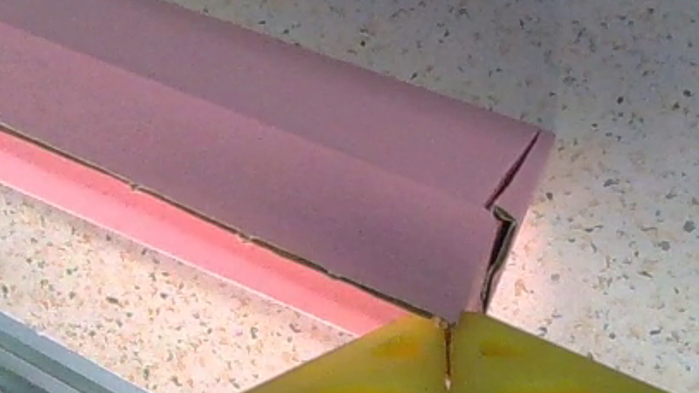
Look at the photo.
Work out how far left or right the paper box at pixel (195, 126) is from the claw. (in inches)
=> Left: 1.8 in.
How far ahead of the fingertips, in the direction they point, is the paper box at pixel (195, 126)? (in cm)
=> About 4.0 cm.
